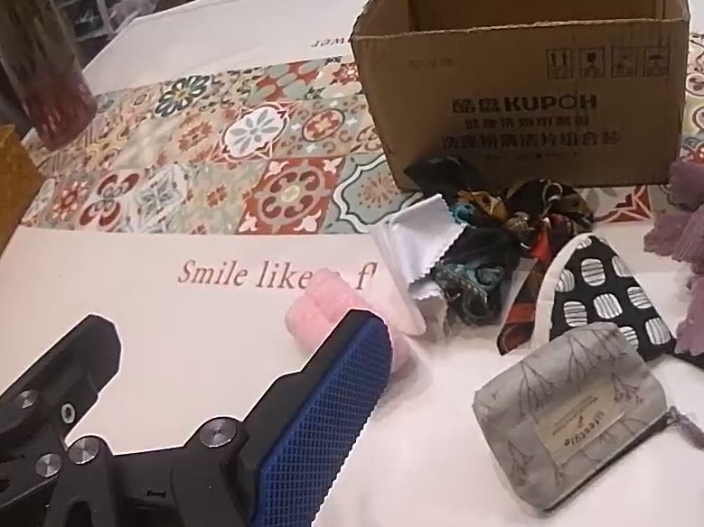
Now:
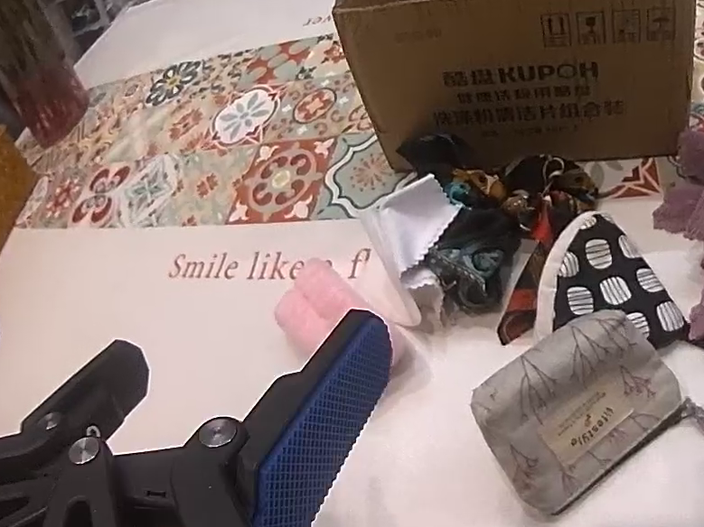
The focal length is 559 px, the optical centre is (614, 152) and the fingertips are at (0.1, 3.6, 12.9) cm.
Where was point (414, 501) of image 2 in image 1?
[413, 495]
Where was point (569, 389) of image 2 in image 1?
[563, 392]
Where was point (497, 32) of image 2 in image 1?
[504, 63]
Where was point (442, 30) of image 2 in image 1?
[453, 59]
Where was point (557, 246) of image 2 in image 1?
[554, 264]
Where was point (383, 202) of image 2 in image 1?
[391, 219]
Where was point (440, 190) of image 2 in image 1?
[446, 210]
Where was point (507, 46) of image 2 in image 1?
[513, 77]
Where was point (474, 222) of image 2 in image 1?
[477, 239]
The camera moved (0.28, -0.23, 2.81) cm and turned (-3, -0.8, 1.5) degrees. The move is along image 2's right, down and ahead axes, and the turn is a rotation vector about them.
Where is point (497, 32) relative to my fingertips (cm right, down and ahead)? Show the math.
In image 1: (504, 63)
Lens distortion: too large to triangulate
Depth ≈ 33.8 cm
Right of the camera ≈ -7.3 cm
Down from the camera ≈ -7.6 cm
From the fingertips = (right, down, depth) - fingertips = (-7.3, -7.6, 33.8) - (0.1, 3.6, 12.9) = (-7.4, -11.2, 20.9) cm
If I closed now, would that point be between the fingertips? no
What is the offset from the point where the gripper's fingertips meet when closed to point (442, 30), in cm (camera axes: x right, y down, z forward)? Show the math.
In image 1: (453, 59)
Lens distortion: too large to triangulate
Depth ≈ 33.4 cm
Right of the camera ≈ -10.9 cm
Down from the camera ≈ -7.7 cm
From the fingertips = (right, down, depth) - fingertips = (-10.9, -7.7, 33.4) - (0.1, 3.6, 12.9) = (-11.0, -11.3, 20.5) cm
If I closed now, would that point be between the fingertips? no
